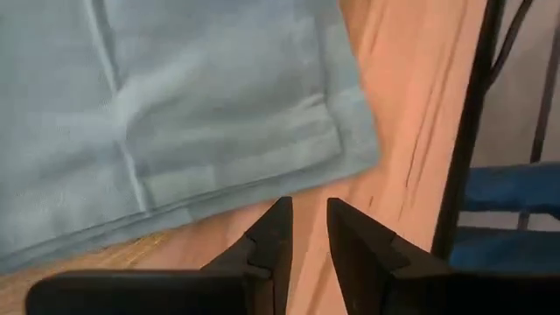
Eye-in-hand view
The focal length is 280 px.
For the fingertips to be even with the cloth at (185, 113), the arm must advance 4.6 cm.
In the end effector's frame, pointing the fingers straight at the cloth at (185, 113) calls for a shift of 5.9 cm to the left and 2.9 cm up.
